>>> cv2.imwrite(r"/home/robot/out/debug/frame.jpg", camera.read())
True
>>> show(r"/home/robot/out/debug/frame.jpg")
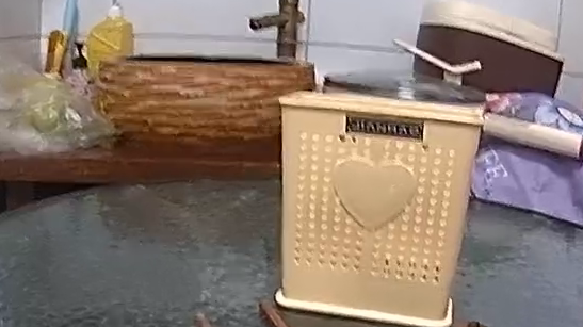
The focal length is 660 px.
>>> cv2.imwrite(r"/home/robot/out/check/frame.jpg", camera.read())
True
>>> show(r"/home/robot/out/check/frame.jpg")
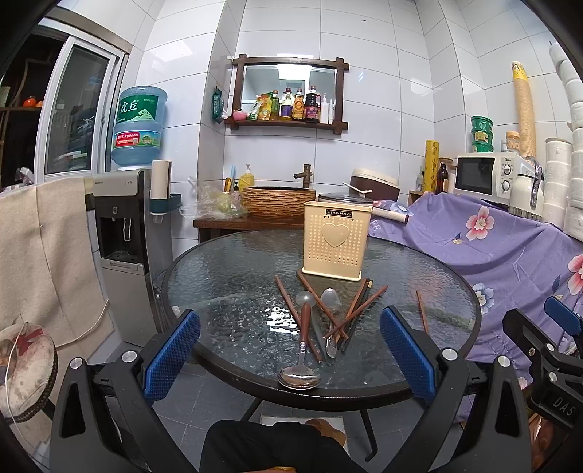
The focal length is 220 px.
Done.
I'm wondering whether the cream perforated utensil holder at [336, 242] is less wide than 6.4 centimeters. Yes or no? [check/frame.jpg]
No
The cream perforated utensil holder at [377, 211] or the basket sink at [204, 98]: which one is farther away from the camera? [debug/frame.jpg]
basket sink
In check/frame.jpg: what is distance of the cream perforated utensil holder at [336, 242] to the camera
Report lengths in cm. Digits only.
46.1
